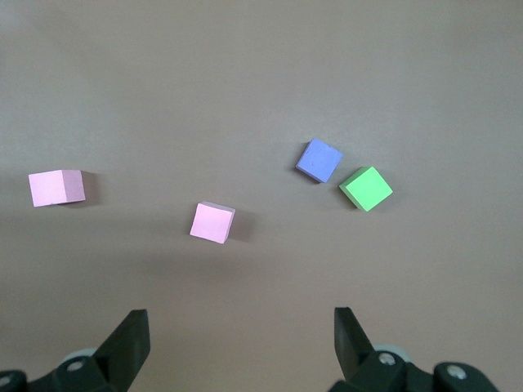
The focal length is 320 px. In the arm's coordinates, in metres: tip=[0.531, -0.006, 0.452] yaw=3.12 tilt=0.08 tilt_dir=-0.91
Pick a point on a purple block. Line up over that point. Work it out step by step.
Purple block: pixel (320, 158)
Spot straight below the gripper: (266, 214)
Gap right in the image ≈ 0.096 m
Gap up in the image ≈ 0.103 m
Image right, in the arm's axes = (cos(yaw), sin(yaw)) = (cos(3.12), sin(3.12)) = (-1.000, 0.022)
Image up, in the arm's axes = (-sin(yaw), cos(yaw)) = (-0.022, -1.000)
Move = gap right × image right + gap up × image up = 0.096 × (-1.000, 0.022) + 0.103 × (-0.022, -1.000) = (-0.098, -0.101) m
New position = tip + move = (0.531, -0.006) + (-0.098, -0.101) = (0.433, -0.107) m
Distance to move = √((-0.098)² + (-0.101)²) = 0.141 m
Lined up already (within 0.02 m)? 0.141 ≥ 0.02, so no
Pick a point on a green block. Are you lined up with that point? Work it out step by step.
Green block: pixel (365, 187)
Spot straight below the gripper: (266, 214)
Gap right in the image ≈ 0.174 m
Gap up in the image ≈ 0.052 m
Image right, in the arm's axes = (cos(yaw), sin(yaw)) = (cos(3.12), sin(3.12)) = (-1.000, 0.022)
Image up, in the arm's axes = (-sin(yaw), cos(yaw)) = (-0.022, -1.000)
Move = gap right × image right + gap up × image up = 0.174 × (-1.000, 0.022) + 0.052 × (-0.022, -1.000) = (-0.175, -0.048) m
New position = tip + move = (0.531, -0.006) + (-0.175, -0.048) = (0.356, -0.054) m
Distance to move = √((-0.175)² + (-0.048)²) = 0.181 m
Lined up (within 0.02 m)? 0.181 ≥ 0.02, so no
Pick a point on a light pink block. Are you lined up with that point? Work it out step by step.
Light pink block: pixel (213, 218)
Spot straight below the gripper: (266, 214)
Gap right in the image ≈ -0.093 m
Gap up in the image ≈ 0.001 m
Image right, in the arm's axes = (cos(yaw), sin(yaw)) = (cos(3.12), sin(3.12)) = (-1.000, 0.022)
Image up, in the arm's axes = (-sin(yaw), cos(yaw)) = (-0.022, -1.000)
Move = gap right × image right + gap up × image up = -0.093 × (-1.000, 0.022) + 0.001 × (-0.022, -1.000) = (0.093, -0.003) m
New position = tip + move = (0.531, -0.006) + (0.093, -0.003) = (0.624, -0.009) m
Distance to move = √(0.093² + (-0.003)²) = 0.093 m
Lined up (within 0.02 m)? 0.093 ≥ 0.02, so no
